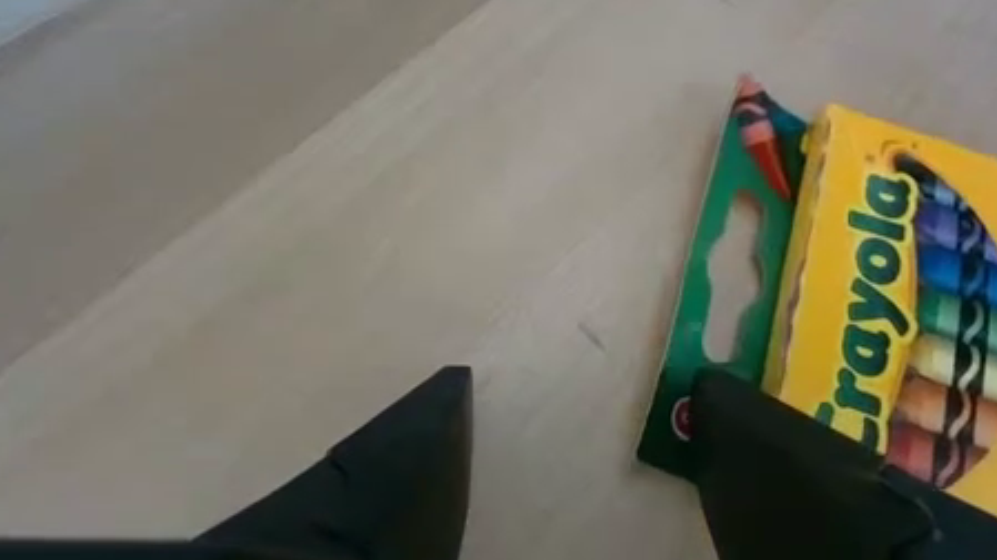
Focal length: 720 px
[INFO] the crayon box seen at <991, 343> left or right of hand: Right
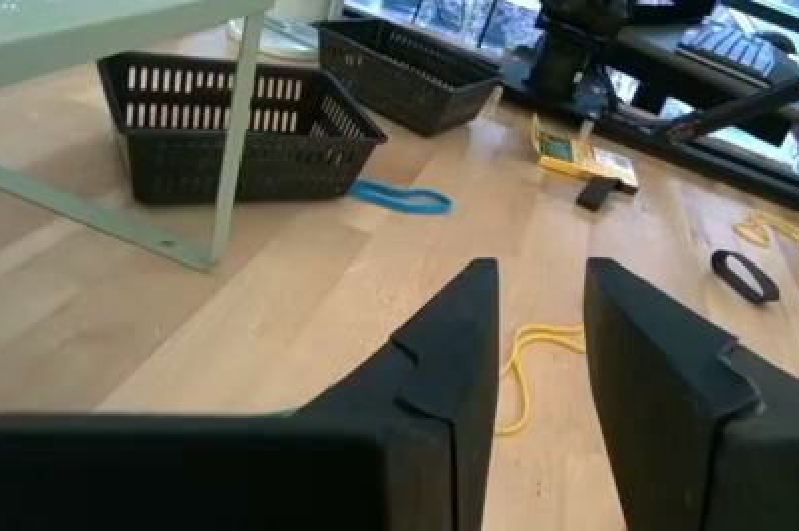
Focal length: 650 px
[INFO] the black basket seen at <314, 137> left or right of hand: Left
